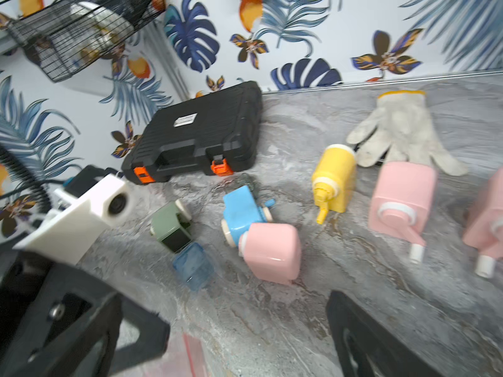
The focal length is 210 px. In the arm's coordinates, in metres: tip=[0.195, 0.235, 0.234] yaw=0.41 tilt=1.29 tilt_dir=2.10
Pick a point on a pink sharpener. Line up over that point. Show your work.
Pink sharpener: pixel (403, 195)
Going straight down, the gripper lands at: (299, 375)
Offset right in the picture ≈ 0.161 m
Offset up in the picture ≈ 0.138 m
Picture right, in the arm's axes = (cos(yaw), sin(yaw)) = (cos(0.41), sin(0.41)) = (0.917, 0.399)
Picture up, in the arm's axes = (-sin(yaw), cos(yaw)) = (-0.399, 0.917)
Move = offset right · picture right + offset up · picture up = 0.161 · (0.917, 0.399) + 0.138 · (-0.399, 0.917) = (0.093, 0.191) m
Target = tip + move = (0.195, 0.235) + (0.093, 0.191) = (0.288, 0.426) m
Distance to move = √(0.093² + 0.191²) = 0.212 m
Lined up to begin with (within 0.02 m)? 0.212 ≥ 0.02, so no
